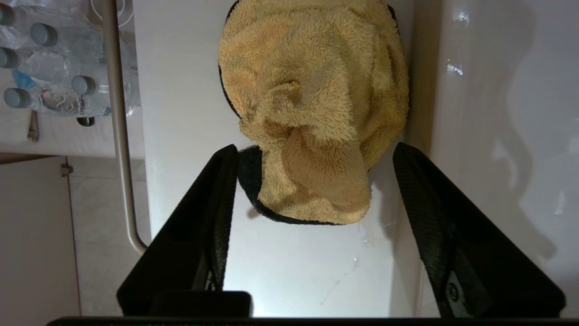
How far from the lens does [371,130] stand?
0.648 feet

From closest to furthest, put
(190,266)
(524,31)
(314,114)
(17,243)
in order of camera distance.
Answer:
(190,266)
(314,114)
(524,31)
(17,243)

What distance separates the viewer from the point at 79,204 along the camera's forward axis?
1.24m

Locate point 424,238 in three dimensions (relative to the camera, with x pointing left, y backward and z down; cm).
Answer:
(-4.9, -10.8, 2.6)

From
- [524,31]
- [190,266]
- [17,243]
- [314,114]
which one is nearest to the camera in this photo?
[190,266]

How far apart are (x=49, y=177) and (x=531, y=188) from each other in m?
1.44

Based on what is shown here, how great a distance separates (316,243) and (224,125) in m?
0.13

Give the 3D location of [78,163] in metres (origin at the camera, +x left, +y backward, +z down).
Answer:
(0.871, -1.205, -0.020)

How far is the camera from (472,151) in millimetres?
236

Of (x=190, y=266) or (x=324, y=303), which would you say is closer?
(x=190, y=266)

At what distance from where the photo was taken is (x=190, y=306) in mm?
63

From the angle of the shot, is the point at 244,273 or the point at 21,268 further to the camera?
the point at 21,268

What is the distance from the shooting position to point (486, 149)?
0.780 feet

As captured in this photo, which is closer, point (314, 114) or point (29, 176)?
point (314, 114)

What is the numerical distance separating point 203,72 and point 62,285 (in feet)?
4.67

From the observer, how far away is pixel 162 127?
0.26m

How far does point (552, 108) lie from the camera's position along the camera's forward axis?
234 millimetres

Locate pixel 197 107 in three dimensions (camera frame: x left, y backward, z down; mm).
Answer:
(80, -254, -52)

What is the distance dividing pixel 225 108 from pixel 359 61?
121 millimetres

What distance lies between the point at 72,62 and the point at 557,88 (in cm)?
71.1

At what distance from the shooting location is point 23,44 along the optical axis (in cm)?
50.6

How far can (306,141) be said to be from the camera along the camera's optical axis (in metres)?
0.16

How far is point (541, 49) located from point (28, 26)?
722mm
